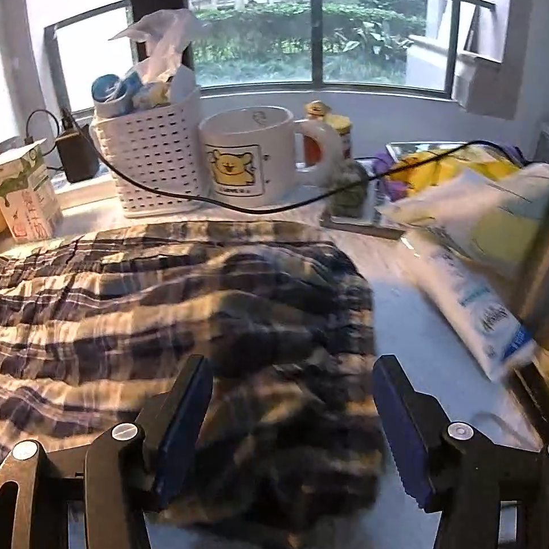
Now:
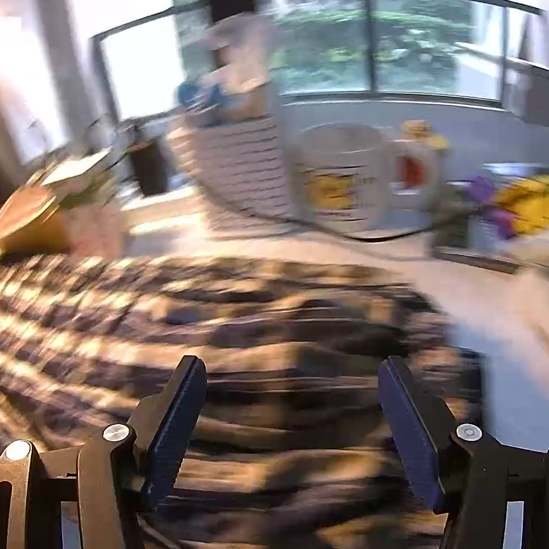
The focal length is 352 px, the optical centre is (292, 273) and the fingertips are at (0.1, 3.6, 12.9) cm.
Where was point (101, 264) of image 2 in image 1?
[36, 249]
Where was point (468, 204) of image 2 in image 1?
[352, 174]
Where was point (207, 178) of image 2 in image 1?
[120, 161]
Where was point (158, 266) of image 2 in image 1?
[92, 241]
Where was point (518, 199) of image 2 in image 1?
[409, 169]
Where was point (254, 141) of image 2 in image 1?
[163, 125]
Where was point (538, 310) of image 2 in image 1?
[421, 270]
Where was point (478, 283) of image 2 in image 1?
[364, 247]
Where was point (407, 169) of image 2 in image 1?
[308, 148]
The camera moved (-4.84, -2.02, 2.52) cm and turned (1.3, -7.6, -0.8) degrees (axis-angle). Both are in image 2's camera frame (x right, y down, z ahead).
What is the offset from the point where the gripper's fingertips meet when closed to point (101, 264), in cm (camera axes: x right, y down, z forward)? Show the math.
In image 1: (36, 249)
Lens distortion: too large to triangulate
Depth by eye ≈ 31.0 cm
Right of the camera ≈ -18.8 cm
Down from the camera ≈ -0.9 cm
From the fingertips = (right, down, depth) - fingertips = (-18.8, -0.9, 31.0) - (0.1, 3.6, 12.9) = (-18.9, -4.5, 18.1) cm
Between the fingers? no
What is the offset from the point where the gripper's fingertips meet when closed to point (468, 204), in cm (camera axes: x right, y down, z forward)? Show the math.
In image 1: (352, 174)
Lens distortion: too large to triangulate
Depth by eye ≈ 25.9 cm
Right of the camera ≈ 14.4 cm
Down from the camera ≈ -5.7 cm
From the fingertips = (right, down, depth) - fingertips = (14.4, -5.7, 25.9) - (0.1, 3.6, 12.9) = (14.3, -9.3, 13.0) cm
Between the fingers? no
